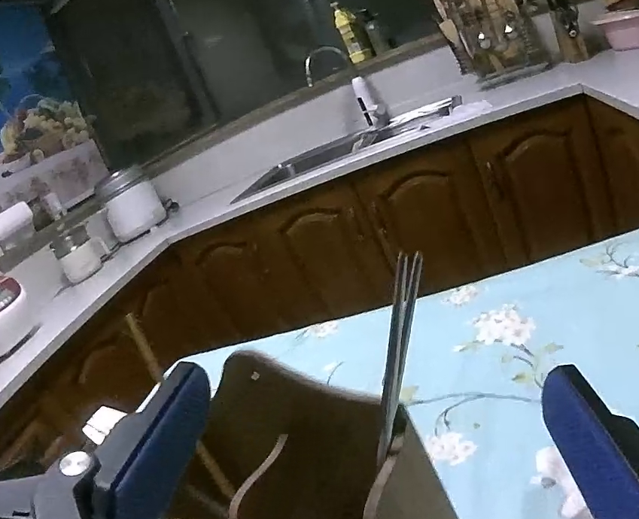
Given 10 cm, is the point at 212,501 nearer the camera than that? No
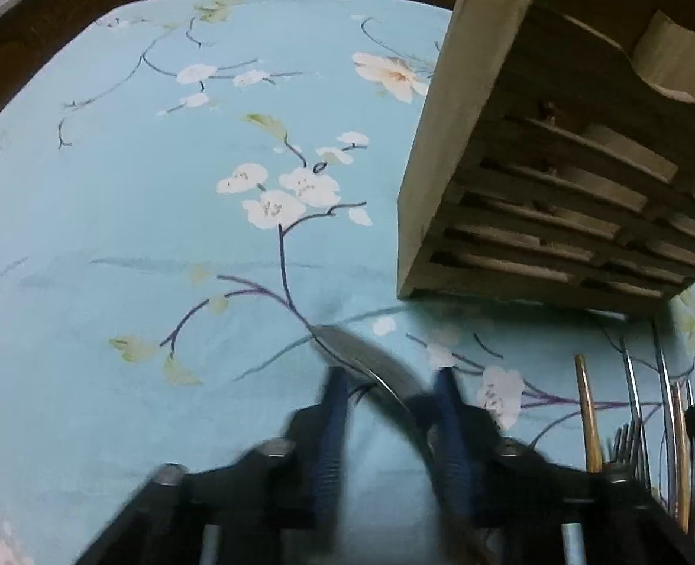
Given 40 cm, is the point at 339,81 nearer the camera than that? Yes
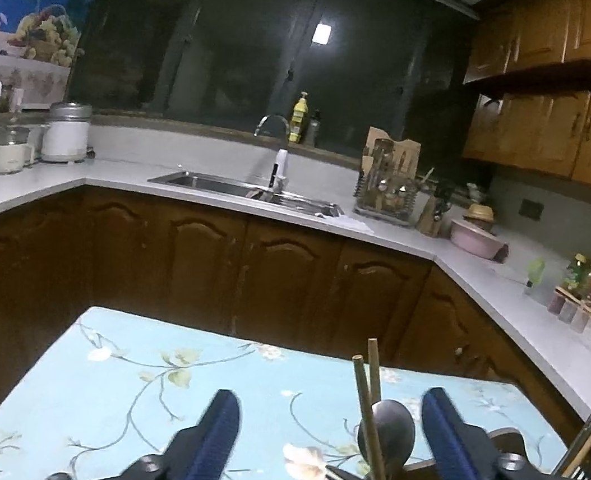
Given 180 cm, is the point at 110,283 nearer the camera than that? Yes
